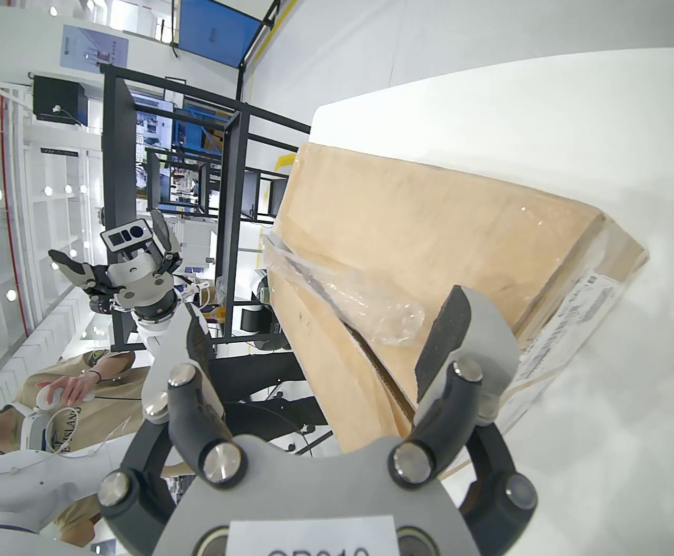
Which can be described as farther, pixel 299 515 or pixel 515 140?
pixel 515 140

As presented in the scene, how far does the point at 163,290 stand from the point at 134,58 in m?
3.776

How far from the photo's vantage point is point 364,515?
0.156 ft

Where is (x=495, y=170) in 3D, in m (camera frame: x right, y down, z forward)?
(0.183, -0.110, 0.266)

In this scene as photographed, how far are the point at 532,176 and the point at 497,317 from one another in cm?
23.6

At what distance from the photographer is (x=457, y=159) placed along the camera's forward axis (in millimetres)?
306

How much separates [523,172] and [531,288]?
20.5 centimetres

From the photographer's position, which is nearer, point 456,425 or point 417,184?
point 456,425

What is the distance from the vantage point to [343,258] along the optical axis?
0.218 metres

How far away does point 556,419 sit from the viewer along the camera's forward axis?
210 mm

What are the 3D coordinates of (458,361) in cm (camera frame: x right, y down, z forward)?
(3.9, 2.6, 7.4)

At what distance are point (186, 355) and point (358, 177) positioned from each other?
18.0cm

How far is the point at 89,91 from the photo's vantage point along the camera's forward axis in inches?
107.48

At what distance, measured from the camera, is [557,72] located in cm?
21.5

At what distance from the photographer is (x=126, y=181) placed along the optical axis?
0.756 meters

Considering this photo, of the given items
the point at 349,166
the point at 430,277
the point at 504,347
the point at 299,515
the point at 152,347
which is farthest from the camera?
the point at 152,347

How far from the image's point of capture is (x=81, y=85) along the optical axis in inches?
101.80

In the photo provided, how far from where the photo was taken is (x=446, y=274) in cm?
13.9

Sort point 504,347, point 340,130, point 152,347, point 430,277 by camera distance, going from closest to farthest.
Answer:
point 504,347 < point 430,277 < point 152,347 < point 340,130

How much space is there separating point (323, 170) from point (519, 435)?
0.326m

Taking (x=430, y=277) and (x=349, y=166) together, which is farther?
(x=349, y=166)

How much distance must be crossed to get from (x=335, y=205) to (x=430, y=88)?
264 millimetres

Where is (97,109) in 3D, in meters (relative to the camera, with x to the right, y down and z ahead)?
(-2.787, -1.999, 2.933)
